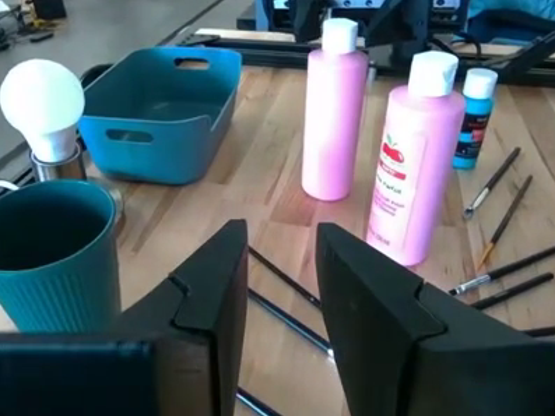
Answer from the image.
Compare the teal cup near column 39, row 236 and the light bulb: which is nearer the fingertips? The teal cup
Report the distance the pink paint bottle near column 425, row 106 lies ahead of the fingertips along the gripper's heading. 186 millimetres
how far left-right is the pink paint bottle near column 425, row 106 relative to the hand Right by 105 millimetres
